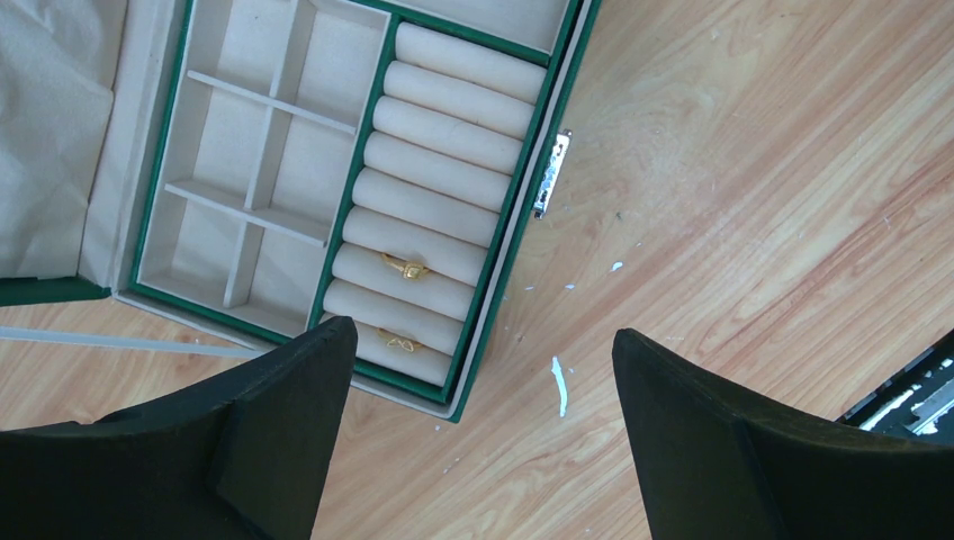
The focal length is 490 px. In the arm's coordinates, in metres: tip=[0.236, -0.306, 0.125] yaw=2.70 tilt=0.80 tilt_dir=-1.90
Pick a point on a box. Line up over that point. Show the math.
Box: pixel (260, 81)
Spot straight below the gripper: (500, 309)
Error right in the image ≈ -0.111 m
Error up in the image ≈ 0.098 m
Image right, in the arm's axes = (cos(yaw), sin(yaw)) = (cos(2.70), sin(2.70)) = (-0.904, 0.427)
Image up, in the arm's axes = (-sin(yaw), cos(yaw)) = (-0.427, -0.904)
Move = error right × image right + error up × image up = -0.111 × (-0.904, 0.427) + 0.098 × (-0.427, -0.904) = (0.058, -0.136) m
New position = tip + move = (0.236, -0.306) + (0.058, -0.136) = (0.294, -0.442) m
Distance to move = √(0.058² + (-0.136)²) = 0.148 m
Lined up before the move (within 0.02 m)? 0.148 ≥ 0.02, so no
